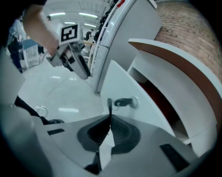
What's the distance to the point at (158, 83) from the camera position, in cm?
11.6 centimeters.
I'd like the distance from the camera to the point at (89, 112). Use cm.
59.7 centimeters.
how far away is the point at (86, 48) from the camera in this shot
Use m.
1.222 meters.
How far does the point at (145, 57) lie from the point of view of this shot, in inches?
5.9 inches.
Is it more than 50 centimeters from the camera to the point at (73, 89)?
Yes.
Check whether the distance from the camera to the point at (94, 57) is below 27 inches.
No.
